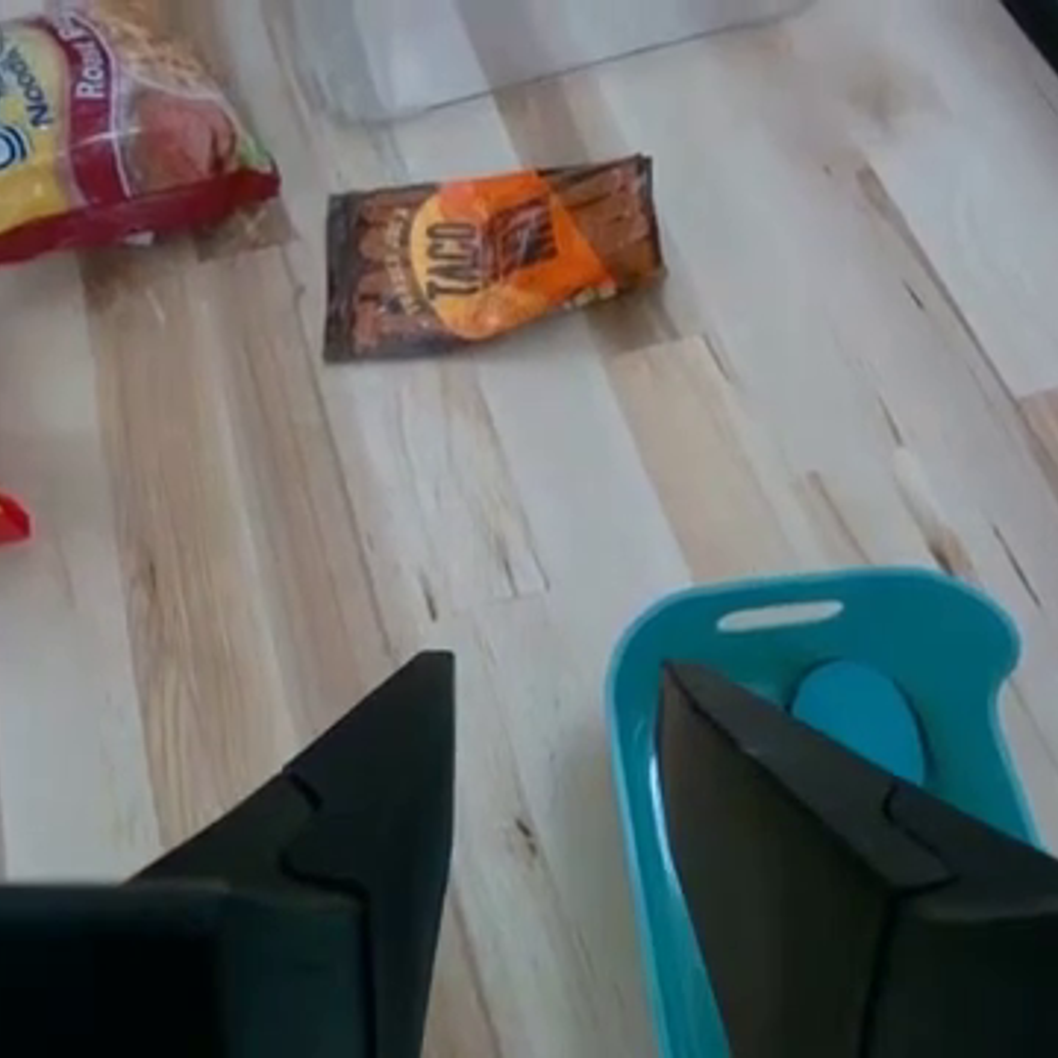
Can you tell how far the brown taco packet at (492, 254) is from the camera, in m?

Approx. 0.35 m

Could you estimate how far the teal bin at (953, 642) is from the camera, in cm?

Approx. 25 cm

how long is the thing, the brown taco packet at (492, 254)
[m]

Approx. 0.12 m

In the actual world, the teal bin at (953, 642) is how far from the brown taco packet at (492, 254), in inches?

Approx. 8 in

